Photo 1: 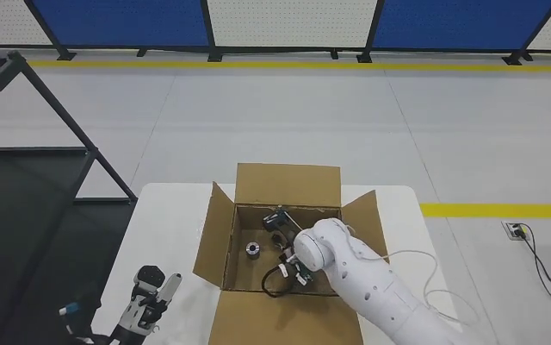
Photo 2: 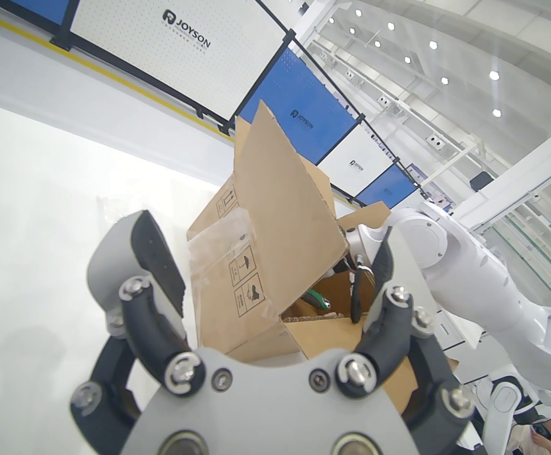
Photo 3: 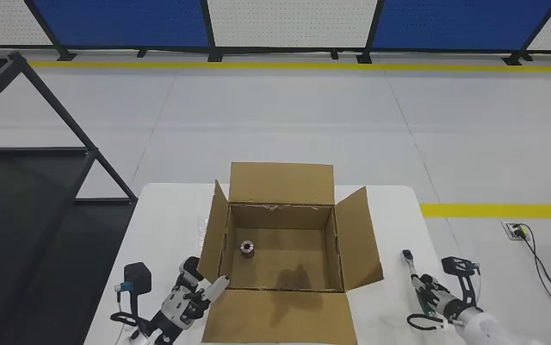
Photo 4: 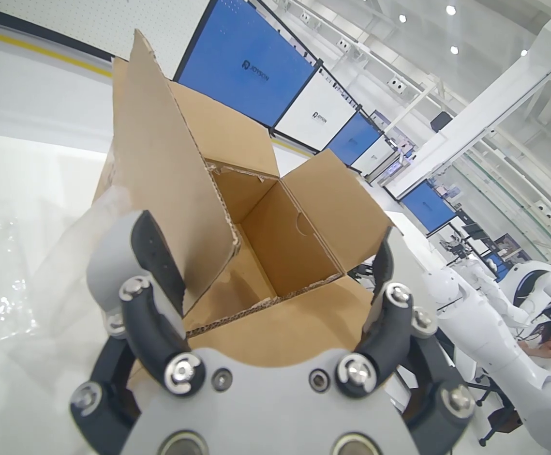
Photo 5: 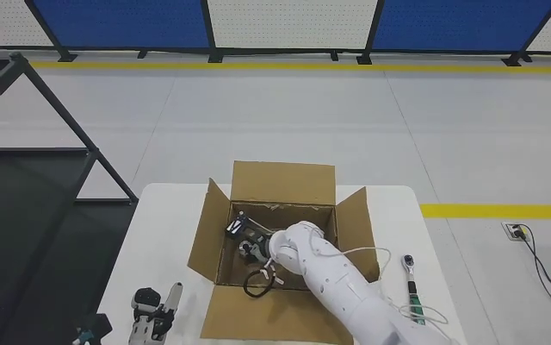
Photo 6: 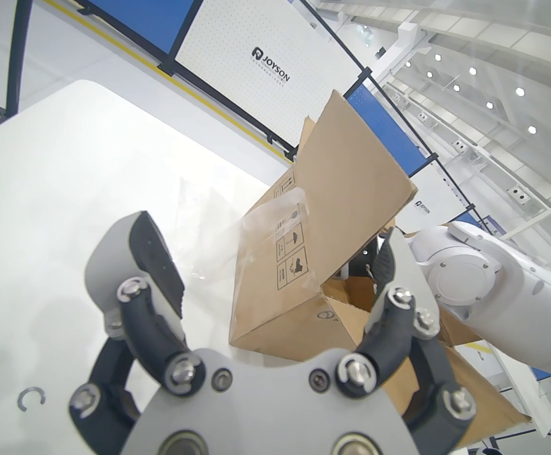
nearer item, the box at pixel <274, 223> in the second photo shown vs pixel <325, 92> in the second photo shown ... the box at pixel <274, 223> in the second photo shown
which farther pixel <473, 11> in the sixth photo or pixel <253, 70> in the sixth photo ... pixel <473, 11> in the sixth photo
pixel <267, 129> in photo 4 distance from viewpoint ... 309 centimeters
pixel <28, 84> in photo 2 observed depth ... 110 centimeters
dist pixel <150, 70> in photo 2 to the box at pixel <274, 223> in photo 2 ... 231 centimeters
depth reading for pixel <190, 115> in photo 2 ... 216 centimeters
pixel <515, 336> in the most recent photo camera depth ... 27 centimeters
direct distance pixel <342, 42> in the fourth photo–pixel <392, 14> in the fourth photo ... 150 centimeters
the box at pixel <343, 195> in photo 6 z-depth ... 22 centimeters
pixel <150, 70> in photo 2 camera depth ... 181 centimeters
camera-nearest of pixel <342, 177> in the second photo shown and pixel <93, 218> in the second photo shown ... pixel <93, 218> in the second photo shown
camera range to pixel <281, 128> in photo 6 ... 238 centimeters
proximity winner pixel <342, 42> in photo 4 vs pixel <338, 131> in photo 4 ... pixel <338, 131> in photo 4
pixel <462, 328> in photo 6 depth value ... 36 centimeters
